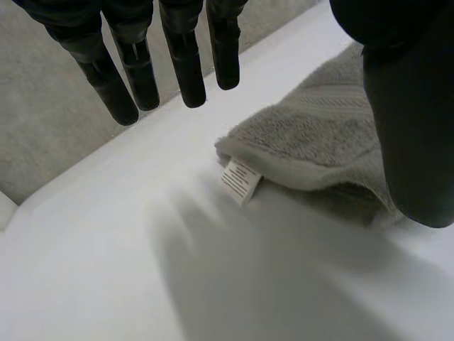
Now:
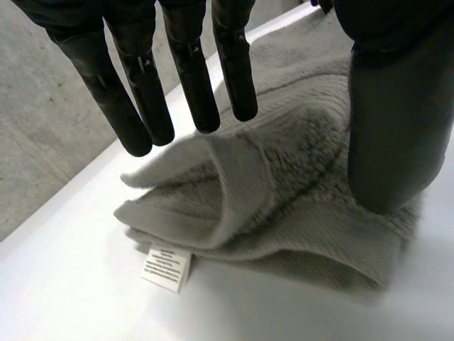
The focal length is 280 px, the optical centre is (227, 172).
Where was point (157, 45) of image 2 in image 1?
out of view
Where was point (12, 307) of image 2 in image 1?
[204, 131]
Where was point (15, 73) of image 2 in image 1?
out of view
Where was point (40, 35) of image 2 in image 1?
out of view
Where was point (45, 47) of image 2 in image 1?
out of view
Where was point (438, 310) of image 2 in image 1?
out of view
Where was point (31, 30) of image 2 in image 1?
out of view
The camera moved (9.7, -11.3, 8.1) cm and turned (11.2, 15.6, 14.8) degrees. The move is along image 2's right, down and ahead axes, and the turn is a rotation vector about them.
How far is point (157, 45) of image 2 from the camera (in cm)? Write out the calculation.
In image 1: out of view, so can't triangulate
Depth by eye ≈ 76.8 cm
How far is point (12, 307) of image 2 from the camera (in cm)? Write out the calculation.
In image 1: (204, 131)
Lens distortion: small
Corrected for the turn = (204, 131) rotated by (-11.2, -15.6, -14.8) degrees = (121, 203)
Disparity in x = 121 - 12 = 109 px
Pixels from centre = 121 - 227 = -106 px
Depth = (focal length × move right - pixels from centre × move ahead) / disparity = (280 × 9.7 - (-106) × 8.1) / 109 = (2716 - (-858.6)) / 109 = 3574.6 / 109 = 32.8 cm
